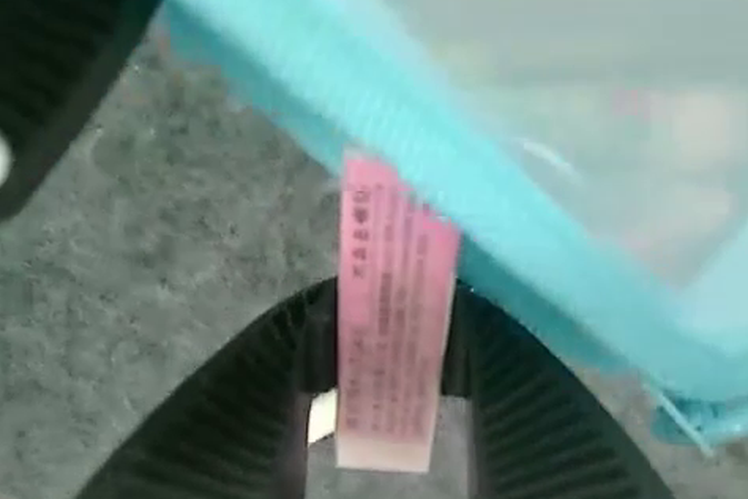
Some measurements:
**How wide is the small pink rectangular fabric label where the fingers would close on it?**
0.7 inches

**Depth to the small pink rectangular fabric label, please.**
4.9 inches

